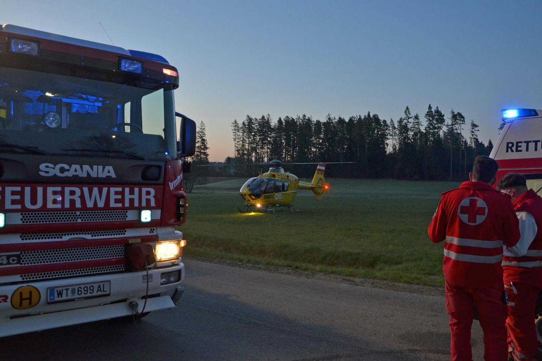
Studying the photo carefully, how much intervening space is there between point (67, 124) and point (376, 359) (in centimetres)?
384

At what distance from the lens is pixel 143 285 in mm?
4523

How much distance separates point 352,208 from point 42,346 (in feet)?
93.0

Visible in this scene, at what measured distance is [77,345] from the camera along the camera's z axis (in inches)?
188

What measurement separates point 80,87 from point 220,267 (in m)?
5.93

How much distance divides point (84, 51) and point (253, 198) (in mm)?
24190

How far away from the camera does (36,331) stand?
4023 mm

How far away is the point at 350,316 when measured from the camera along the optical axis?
19.1 feet

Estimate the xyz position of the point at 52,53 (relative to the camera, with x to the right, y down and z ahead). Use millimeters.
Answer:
(-2151, -1249, 4336)

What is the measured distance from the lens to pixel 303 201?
41719mm

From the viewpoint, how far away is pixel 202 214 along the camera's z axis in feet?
88.0

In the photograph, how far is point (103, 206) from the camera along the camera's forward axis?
171 inches

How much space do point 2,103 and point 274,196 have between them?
81.3ft

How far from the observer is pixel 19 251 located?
3.87 meters

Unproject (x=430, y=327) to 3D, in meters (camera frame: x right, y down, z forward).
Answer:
(1.93, 1.77, 5.33)

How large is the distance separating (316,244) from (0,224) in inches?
429

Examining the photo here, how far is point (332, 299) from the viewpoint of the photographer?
22.4ft

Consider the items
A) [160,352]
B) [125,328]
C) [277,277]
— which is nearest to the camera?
[160,352]

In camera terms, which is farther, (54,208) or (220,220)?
(220,220)

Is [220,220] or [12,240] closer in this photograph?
[12,240]

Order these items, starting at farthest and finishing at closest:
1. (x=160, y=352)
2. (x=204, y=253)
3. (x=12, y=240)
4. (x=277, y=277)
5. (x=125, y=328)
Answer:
(x=204, y=253) > (x=277, y=277) > (x=125, y=328) > (x=160, y=352) > (x=12, y=240)

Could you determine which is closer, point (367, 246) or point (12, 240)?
point (12, 240)

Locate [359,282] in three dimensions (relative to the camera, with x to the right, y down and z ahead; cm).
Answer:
(167, 193, 833)
